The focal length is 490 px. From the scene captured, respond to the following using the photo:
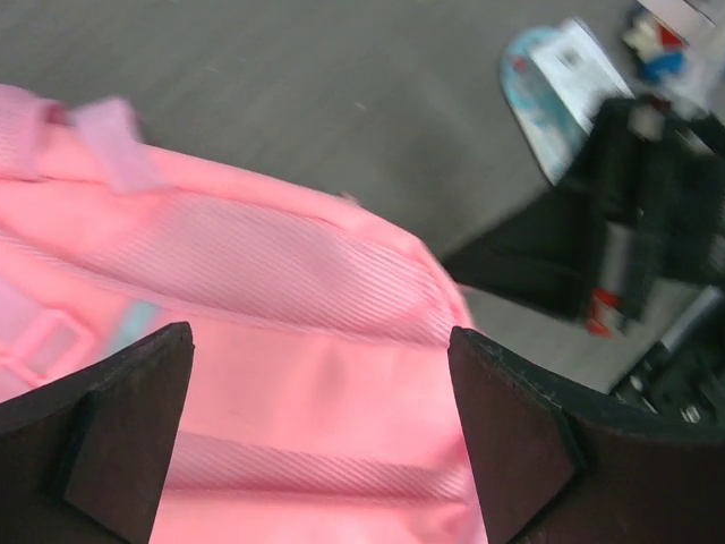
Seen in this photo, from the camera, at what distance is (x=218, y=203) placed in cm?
23.4

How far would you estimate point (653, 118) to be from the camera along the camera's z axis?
19.3 cm

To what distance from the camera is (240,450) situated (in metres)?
0.232

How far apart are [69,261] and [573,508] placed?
0.226 meters

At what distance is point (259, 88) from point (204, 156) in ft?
0.210

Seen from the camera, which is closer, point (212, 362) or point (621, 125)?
point (621, 125)

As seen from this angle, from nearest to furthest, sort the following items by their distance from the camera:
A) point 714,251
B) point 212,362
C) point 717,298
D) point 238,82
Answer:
point 714,251
point 212,362
point 238,82
point 717,298

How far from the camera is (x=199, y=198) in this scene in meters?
0.232

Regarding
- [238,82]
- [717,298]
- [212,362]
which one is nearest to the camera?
[212,362]

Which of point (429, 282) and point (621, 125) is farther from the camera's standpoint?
point (429, 282)

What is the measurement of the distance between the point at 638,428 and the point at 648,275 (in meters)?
0.152

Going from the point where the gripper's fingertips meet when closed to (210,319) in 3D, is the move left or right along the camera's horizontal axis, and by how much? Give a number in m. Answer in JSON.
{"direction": "left", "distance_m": 0.061}

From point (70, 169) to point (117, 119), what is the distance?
1.25 inches

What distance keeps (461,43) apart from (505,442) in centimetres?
35.1

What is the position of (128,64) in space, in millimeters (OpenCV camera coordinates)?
(-164, -146, 331)

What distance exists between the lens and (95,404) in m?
0.083

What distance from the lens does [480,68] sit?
384 mm

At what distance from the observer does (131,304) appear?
0.221 meters

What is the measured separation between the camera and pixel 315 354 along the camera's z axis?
0.237m

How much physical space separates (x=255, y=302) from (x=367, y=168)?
0.161 meters

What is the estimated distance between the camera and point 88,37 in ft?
1.068

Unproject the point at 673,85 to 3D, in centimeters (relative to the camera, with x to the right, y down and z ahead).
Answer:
(24.9, -15.0, 41.0)

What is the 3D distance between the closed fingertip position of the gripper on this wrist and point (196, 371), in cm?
10.8

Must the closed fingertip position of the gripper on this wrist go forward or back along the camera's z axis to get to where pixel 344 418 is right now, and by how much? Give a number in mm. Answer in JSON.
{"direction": "forward", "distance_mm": 88}

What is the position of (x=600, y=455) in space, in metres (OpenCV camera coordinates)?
(0.033, 0.025, 0.070)

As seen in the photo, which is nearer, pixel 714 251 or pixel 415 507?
pixel 714 251

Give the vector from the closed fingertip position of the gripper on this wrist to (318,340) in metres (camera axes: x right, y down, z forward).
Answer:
(-0.008, 0.015, 0.089)
